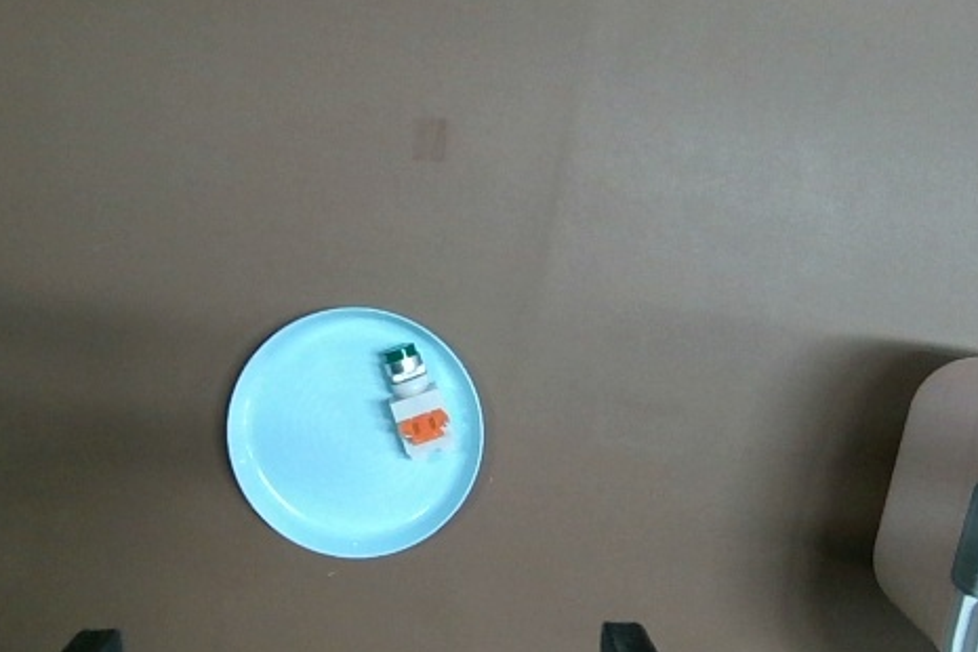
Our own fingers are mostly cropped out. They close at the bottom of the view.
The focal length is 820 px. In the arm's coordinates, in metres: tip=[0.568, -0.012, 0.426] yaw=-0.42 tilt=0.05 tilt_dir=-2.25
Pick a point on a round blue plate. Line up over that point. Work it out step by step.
Round blue plate: at (320, 463)
Where the gripper would land: (413, 343)
Gap right in the image ≈ -0.071 m
Gap up in the image ≈ -0.090 m
Image right, in the arm's axes = (cos(yaw), sin(yaw)) = (cos(-0.42), sin(-0.42)) = (0.913, -0.408)
Image up, in the arm's axes = (-sin(yaw), cos(yaw)) = (0.408, 0.913)
Move = gap right × image right + gap up × image up = -0.071 × (0.913, -0.408) + (-0.090) × (0.408, 0.913) = (-0.102, -0.053) m
Goal = tip + move = (0.568, -0.012) + (-0.102, -0.053) = (0.466, -0.065) m
Distance to move = √((-0.102)² + (-0.053)²) = 0.115 m
Lined up before the move (within 0.02 m)? 0.115 ≥ 0.02, so no
